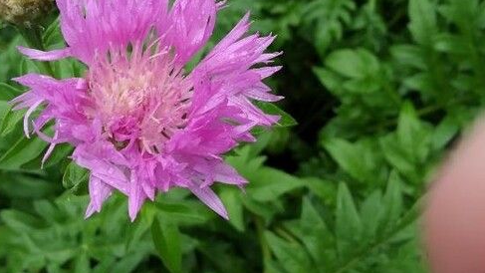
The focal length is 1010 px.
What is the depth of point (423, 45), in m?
0.339
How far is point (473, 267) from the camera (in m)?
0.135
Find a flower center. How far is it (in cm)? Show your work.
Location: (139, 98)
Edge pixels: (112, 54), (165, 140)
Span in pixels = sqrt((165 - 112)^2 + (140 - 54)^2) = 101 px
Physical span ≈ 2.3 cm
Depth = focal length * physical span / span in pixels = 1010 * 2.3 / 101 = 23.0 cm
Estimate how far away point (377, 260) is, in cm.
30.0
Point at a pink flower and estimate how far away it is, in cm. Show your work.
Location: (149, 90)
Edge pixels: (20, 48), (253, 139)
Span in pixels = sqrt((253 - 20)^2 + (139 - 48)^2) = 250 px
Physical span ≈ 5.6 cm
Depth = focal length * physical span / span in pixels = 1010 * 5.6 / 250 = 22.6 cm
